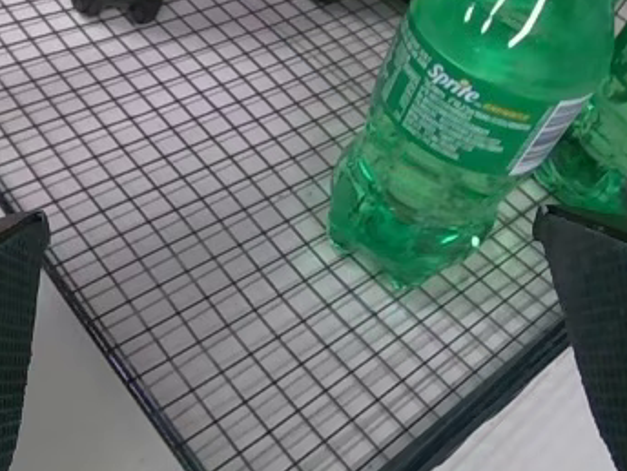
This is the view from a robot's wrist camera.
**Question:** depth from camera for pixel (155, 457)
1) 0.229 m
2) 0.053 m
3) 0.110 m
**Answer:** 1

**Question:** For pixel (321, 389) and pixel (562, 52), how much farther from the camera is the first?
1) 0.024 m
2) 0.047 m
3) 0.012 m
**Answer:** 2

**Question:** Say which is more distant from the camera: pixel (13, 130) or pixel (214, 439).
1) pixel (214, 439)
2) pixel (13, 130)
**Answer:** 2

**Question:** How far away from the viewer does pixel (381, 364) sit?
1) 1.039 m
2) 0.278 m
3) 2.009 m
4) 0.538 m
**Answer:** 2

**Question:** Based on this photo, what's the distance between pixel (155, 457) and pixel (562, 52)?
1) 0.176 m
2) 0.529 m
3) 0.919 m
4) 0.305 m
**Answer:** 1

